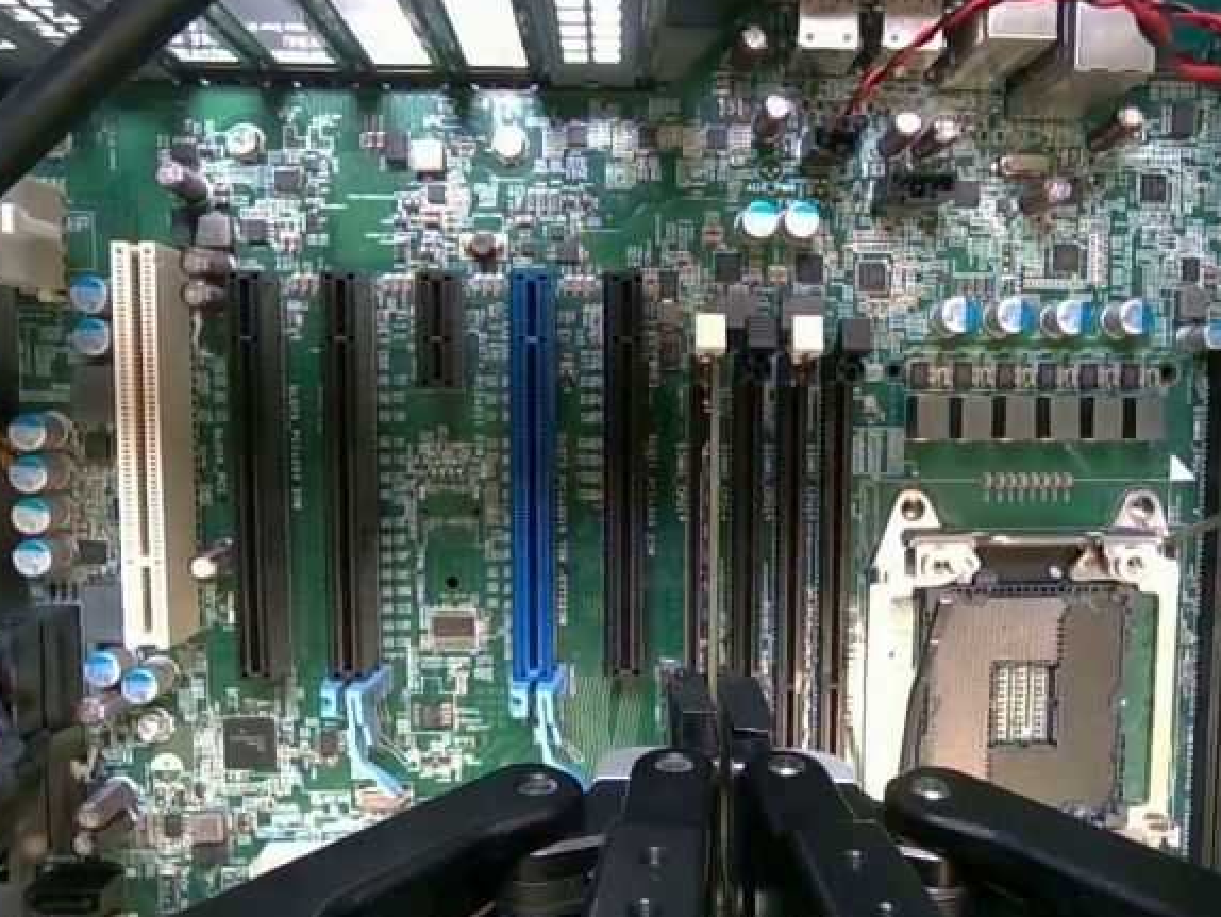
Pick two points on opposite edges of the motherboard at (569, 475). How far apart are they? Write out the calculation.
Actual size ≈ 27.2 cm
Edge pixels: (16, 514), (1200, 431)
Size in the image = sqrt((1200 - 16)^2 + (514 - 431)^2) = 1187 px
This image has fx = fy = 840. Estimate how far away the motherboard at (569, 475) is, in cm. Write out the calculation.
Depth = focal length * actual size / size in the image = 840 * 27.2 / 1187 = 19.2 cm
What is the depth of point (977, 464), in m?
0.197
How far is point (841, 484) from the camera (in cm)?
19.3
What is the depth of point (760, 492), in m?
0.194
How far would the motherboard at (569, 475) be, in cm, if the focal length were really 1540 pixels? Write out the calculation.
Depth = focal length * actual size / size in the image = 1540 * 27.2 / 1187 = 35.3 cm
